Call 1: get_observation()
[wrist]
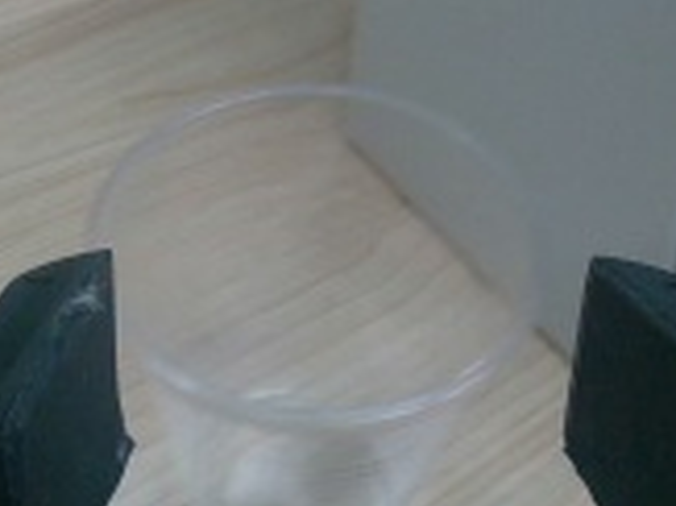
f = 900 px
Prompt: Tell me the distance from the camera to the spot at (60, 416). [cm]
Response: Roughly 8.1 centimetres

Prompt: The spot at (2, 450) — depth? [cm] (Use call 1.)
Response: Roughly 7.0 centimetres

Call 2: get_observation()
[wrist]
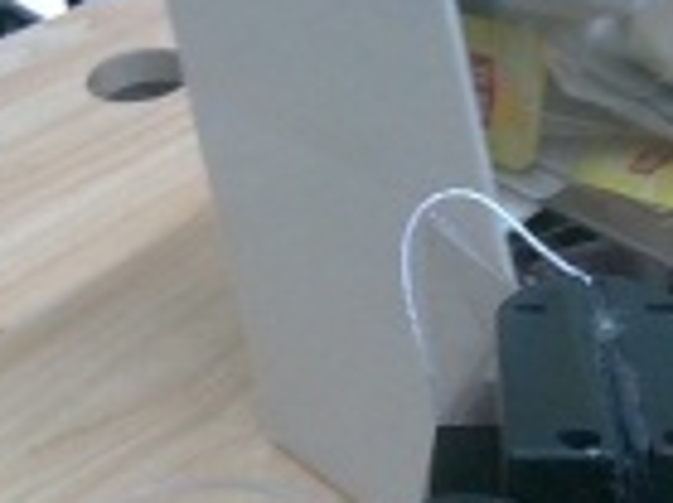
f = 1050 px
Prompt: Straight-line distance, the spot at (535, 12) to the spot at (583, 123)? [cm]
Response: Roughly 2.4 centimetres

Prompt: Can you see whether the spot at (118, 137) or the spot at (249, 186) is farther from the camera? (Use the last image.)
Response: The spot at (118, 137)

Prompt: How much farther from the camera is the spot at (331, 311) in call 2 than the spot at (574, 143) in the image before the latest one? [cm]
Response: 4.8 centimetres

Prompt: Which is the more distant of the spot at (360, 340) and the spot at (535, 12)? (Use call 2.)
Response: The spot at (360, 340)

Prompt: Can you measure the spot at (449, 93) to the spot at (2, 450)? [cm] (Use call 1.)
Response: Roughly 18.4 centimetres

